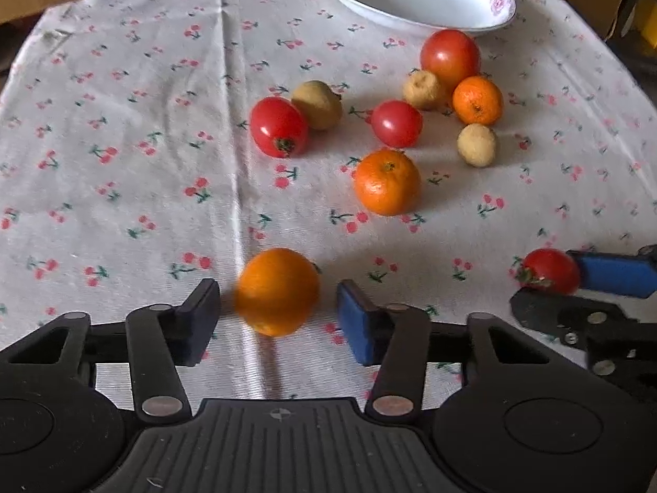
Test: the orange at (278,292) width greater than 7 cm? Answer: no
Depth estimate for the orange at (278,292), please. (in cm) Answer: 14.3 cm
